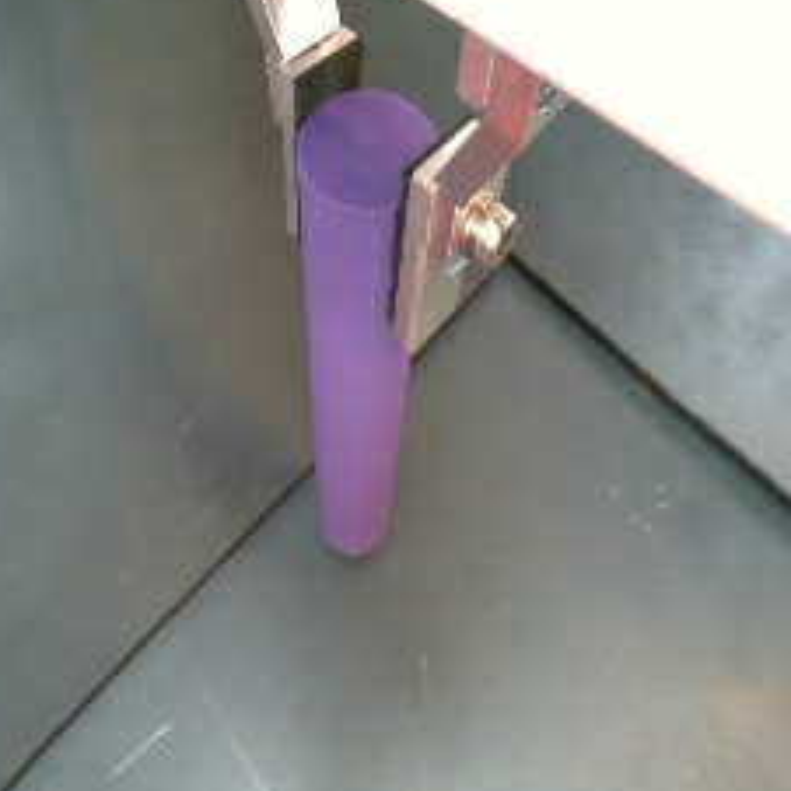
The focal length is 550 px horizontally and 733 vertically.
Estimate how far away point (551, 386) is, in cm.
30.9
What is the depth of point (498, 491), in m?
0.281
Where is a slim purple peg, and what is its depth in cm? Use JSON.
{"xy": [358, 148], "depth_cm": 13.8}
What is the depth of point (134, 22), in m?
0.224
